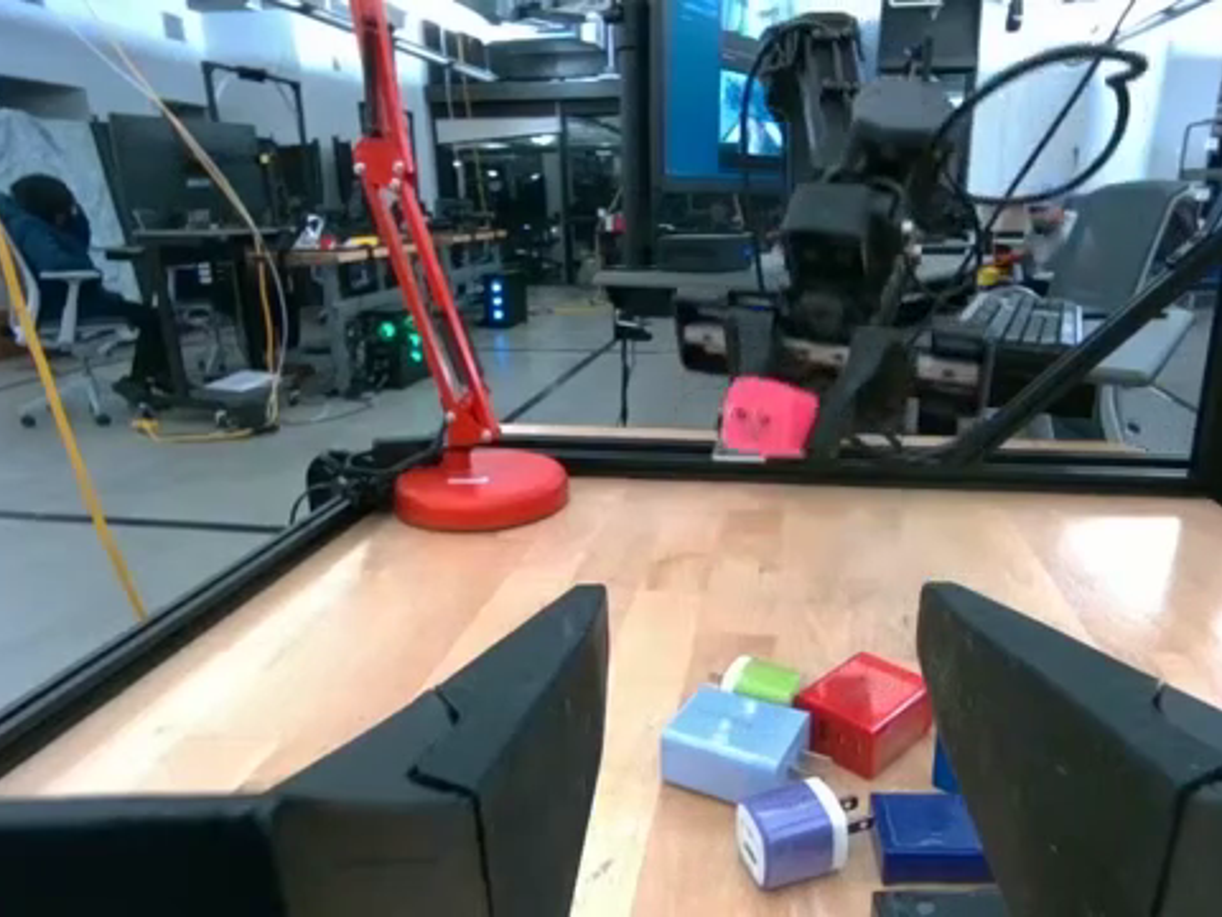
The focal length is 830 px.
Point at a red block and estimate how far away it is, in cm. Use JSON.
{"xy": [866, 701], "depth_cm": 38.1}
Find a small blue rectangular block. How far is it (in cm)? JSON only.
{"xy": [737, 737], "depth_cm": 35.7}
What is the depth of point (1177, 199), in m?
1.59
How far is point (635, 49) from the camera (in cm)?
116.9
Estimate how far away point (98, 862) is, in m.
0.04
